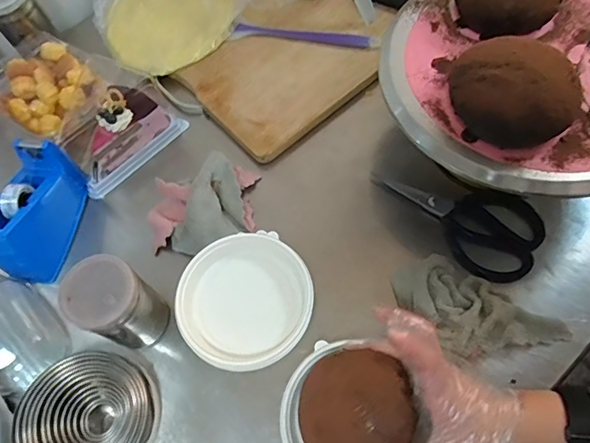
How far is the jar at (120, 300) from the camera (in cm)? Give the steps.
Edges: (68, 271), (161, 337)
Actual size across the view ≈ 11.3 cm
Size in pixels = √((161 − 68)² + (337 − 271)²) = 114 px
Focal length ≈ 470 px
Depth = focal length × actual size ÷ size in pixels = 470 × 11.3 ÷ 114 = 46.6 cm
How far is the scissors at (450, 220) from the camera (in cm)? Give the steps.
Edges: (374, 182), (530, 204)
Actual size across the view ≈ 17.9 cm
Size in pixels = √((530 − 374)² + (204 − 182)²) = 158 px
Depth = focal length × actual size ÷ size in pixels = 470 × 17.9 ÷ 158 = 53.2 cm
